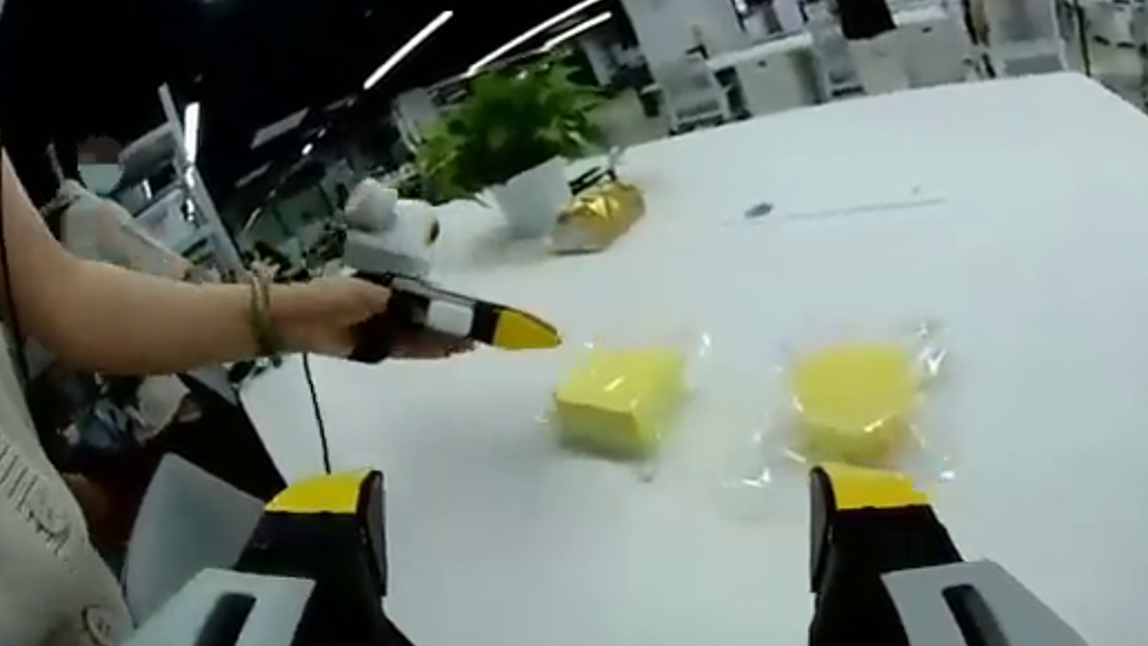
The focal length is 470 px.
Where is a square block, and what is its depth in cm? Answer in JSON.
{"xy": [620, 396], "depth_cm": 32.1}
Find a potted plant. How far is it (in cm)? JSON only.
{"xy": [516, 156], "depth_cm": 81.8}
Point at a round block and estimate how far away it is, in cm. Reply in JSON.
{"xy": [856, 396], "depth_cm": 23.0}
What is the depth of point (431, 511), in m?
0.336
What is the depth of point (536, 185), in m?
0.847
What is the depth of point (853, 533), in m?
0.074
